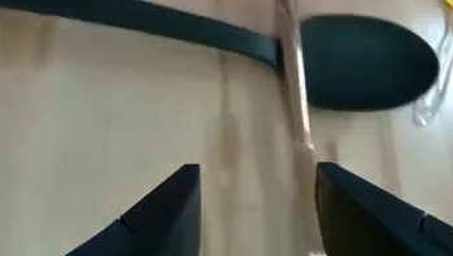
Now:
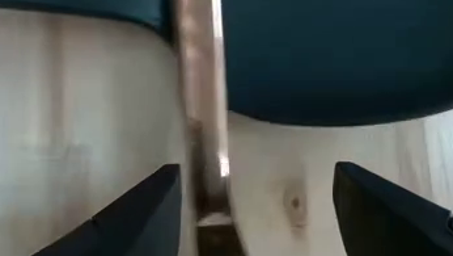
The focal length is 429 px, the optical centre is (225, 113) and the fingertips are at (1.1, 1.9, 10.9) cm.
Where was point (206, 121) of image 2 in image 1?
[297, 103]
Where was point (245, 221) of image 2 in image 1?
[312, 155]
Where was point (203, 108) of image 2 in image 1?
[296, 97]
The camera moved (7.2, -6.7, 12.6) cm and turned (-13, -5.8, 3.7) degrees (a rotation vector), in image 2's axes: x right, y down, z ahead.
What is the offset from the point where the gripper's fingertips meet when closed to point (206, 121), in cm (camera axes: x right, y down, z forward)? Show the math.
Match in image 1: (297, 103)
Lens distortion: small
Without the rotation = (297, 103) rotated by (13, 5.8, -3.7) degrees = (342, -4)
Shift in x = 342 - 206 = 136 px
Pixels from centre = 342 - 225 = 117 px
Depth = (focal length * move right - pixels from centre * move ahead) / shift = (429 * 7.2 - 117 * 12.6) / 136 = (3088.8 - 1474.2) / 136 = 1614.6 / 136 = 11.9 cm
Right of the camera = (x - centre x) * depth / focal length = (206 - 225) * 11.9 / 429 = -0.5 cm
Down from the camera = (y - centre y) * depth / focal length = (121 - 113) * 11.9 / 429 = 0.2 cm
Offset = (right, down, depth) - fingertips = (-0.5, 0.2, 11.9) - (1.1, 1.9, 10.9) = (-1.6, -1.7, 1.0) cm
Between the fingers? maybe
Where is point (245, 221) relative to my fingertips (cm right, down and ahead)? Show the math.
Match in image 1: (312, 155)
Lens distortion: small
Without the rotation = (312, 155) rotated by (13, 5.8, -3.7) degrees = (358, 50)
Shift in y = 50 - 221 = -171 px
Pixels from centre = 50 - 113 = -63 px
Depth = (focal length * move down - pixels from centre * move ahead) / shift = (429 * (-6.7) - (-63) * 12.6) / (-171) = (-2874.3 - (-793.8)) / (-171) = -2080.5 / (-171) = 12.2 cm
Right of the camera = (x - centre x) * depth / focal length = (245 - 225) * 12.2 / 429 = 0.6 cm
Down from the camera = (y - centre y) * depth / focal length = (221 - 113) * 12.2 / 429 = 3.1 cm
Offset = (right, down, depth) - fingertips = (0.6, 3.1, 12.2) - (1.1, 1.9, 10.9) = (-0.5, 1.2, 1.3) cm
Between the fingers? maybe
